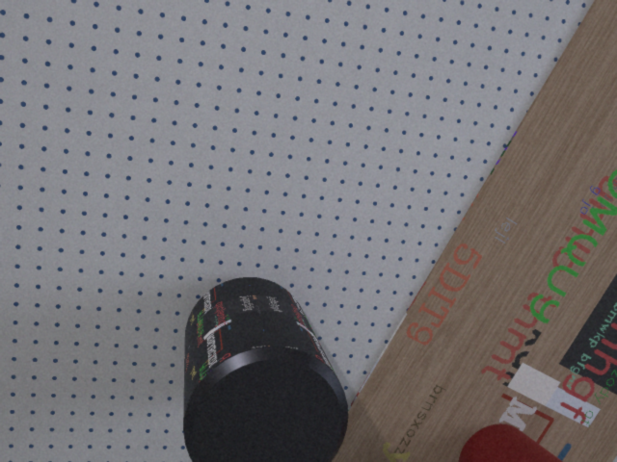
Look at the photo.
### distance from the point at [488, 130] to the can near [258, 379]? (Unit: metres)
About 0.214 metres

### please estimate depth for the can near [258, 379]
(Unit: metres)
About 0.257 metres

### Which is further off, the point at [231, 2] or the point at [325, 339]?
The point at [325, 339]

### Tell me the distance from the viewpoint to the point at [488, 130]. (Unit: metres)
About 0.369 metres

